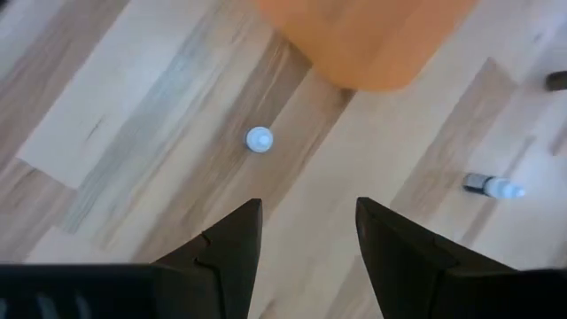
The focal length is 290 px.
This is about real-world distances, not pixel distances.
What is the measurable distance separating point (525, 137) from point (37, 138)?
43.7 cm

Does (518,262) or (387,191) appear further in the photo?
(518,262)

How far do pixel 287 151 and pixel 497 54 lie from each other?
230 mm

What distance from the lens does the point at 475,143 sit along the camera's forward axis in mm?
284

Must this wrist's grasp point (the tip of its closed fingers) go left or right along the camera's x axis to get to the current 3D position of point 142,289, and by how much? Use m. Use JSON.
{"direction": "left", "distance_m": 0.028}

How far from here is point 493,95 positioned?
282mm

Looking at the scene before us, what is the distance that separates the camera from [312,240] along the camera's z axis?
255 mm

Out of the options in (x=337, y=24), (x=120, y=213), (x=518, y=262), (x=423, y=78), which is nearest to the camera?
(x=120, y=213)

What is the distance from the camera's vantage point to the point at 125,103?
208mm

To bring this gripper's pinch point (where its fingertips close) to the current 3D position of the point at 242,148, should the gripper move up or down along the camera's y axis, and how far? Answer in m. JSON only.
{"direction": "up", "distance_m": 0.030}

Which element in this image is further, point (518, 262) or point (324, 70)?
point (518, 262)

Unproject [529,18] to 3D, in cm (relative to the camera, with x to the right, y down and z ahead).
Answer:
(24.1, -14.2, 28.1)

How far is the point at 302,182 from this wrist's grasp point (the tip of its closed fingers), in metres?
0.137

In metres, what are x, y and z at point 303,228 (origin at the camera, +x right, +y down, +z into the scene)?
(0.016, 0.058, 0.251)

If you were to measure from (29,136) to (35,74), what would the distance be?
0.140ft

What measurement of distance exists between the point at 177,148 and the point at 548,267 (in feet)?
1.379

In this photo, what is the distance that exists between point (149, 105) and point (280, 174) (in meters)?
0.114

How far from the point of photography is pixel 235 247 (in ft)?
0.232

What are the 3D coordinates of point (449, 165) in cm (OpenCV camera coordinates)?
(16.1, 0.3, 27.9)

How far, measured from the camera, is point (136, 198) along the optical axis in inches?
8.55

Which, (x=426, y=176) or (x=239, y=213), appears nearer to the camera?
(x=239, y=213)

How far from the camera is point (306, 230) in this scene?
0.252m

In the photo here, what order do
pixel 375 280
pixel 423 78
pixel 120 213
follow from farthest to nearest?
pixel 423 78, pixel 120 213, pixel 375 280

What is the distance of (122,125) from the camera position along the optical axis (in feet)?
0.687

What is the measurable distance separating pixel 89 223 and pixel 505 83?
1.289 feet

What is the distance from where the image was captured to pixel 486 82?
0.914 feet

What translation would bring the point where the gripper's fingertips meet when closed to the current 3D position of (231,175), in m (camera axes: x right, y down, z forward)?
(-0.053, -0.009, 0.122)
